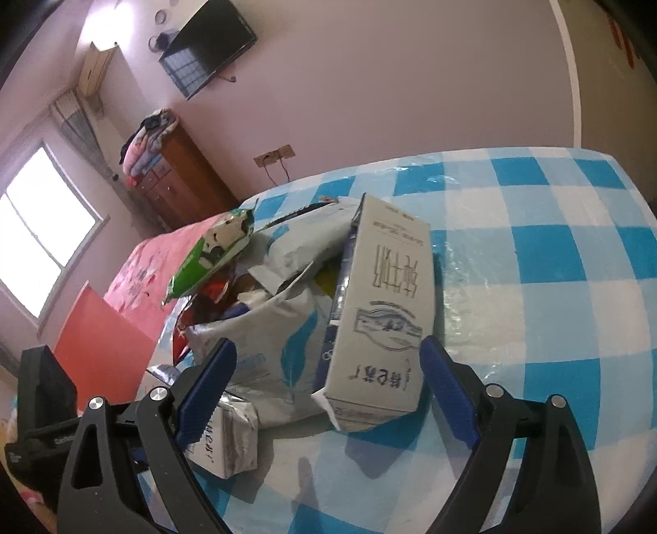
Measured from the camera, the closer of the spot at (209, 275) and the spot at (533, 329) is the spot at (533, 329).
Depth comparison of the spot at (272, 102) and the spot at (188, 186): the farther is the spot at (188, 186).
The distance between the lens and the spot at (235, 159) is 67.2 in.
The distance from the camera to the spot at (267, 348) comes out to 6.1 in.
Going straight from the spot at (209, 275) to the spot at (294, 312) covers 3.1 in.
